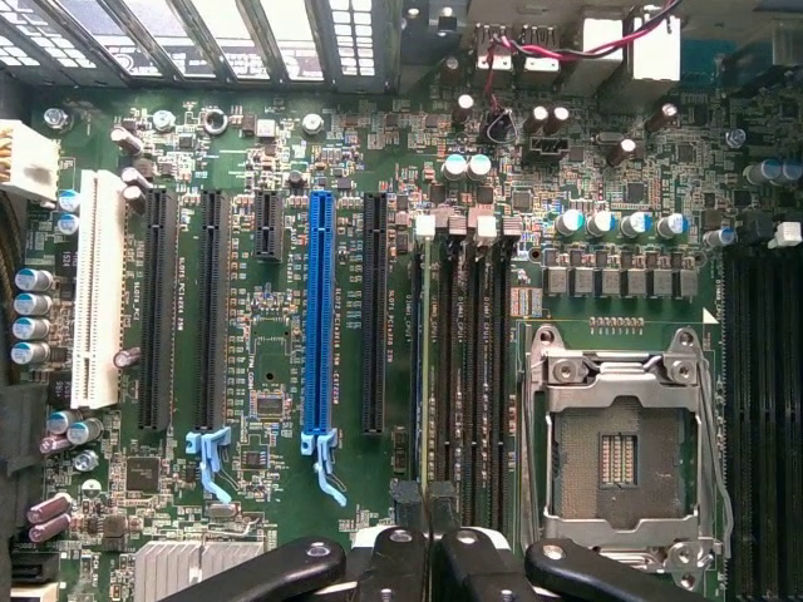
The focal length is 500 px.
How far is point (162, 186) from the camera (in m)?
0.195
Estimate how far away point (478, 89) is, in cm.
19.8
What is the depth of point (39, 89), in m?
0.195
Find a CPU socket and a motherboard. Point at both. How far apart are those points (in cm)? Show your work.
CPU socket: pixel (622, 458), depth ≈ 19.3 cm
Motherboard: pixel (276, 378), depth ≈ 19.3 cm
Offset across the image ≈ 14.0 cm
Depth offset = 19.3 - 19.3 = 0.0 cm
Total distance = √(offset across the image² + depth offset²) = √(14.0² + 0.0²) = 14.0 cm
